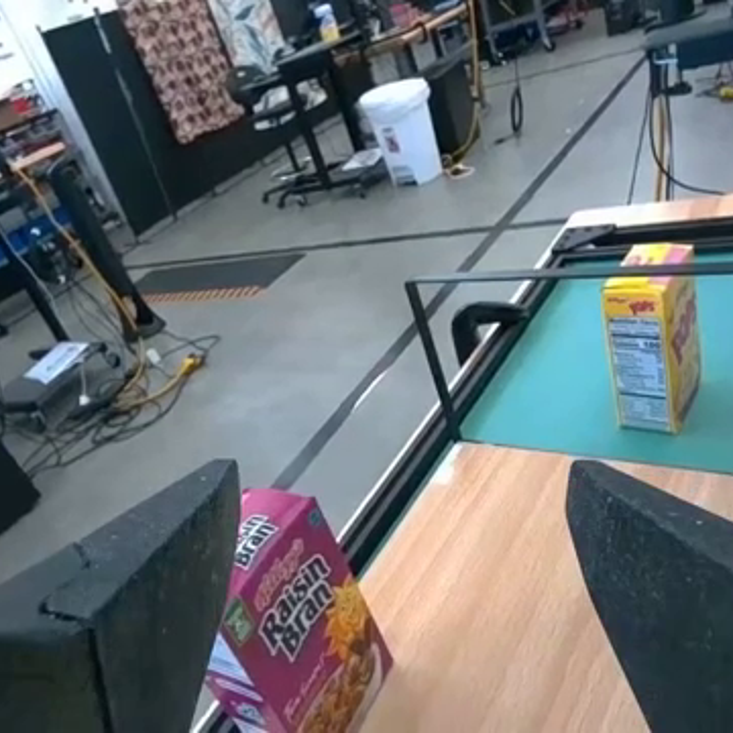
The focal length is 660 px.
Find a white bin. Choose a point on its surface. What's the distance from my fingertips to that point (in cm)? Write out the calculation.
Where the fingertips would meet: pixel (407, 488), depth ≈ 11.0 cm
White bin: pixel (396, 108), depth ≈ 410.7 cm
Ahead = object depth − fingertip depth = 410.7 − 11.0 = 399.7 cm
Right of the fingertips ≈ 30.3 cm
Down from the fingertips ≈ -166.5 cm
Distance = √(ahead² + right² + down²) = √(399.7² + 30.3² + (-166.5)²) = 434.1 cm
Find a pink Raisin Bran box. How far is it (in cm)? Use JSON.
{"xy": [302, 662], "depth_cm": 28.6}
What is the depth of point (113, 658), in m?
0.06
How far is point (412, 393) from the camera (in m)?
2.25
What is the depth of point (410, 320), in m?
2.72
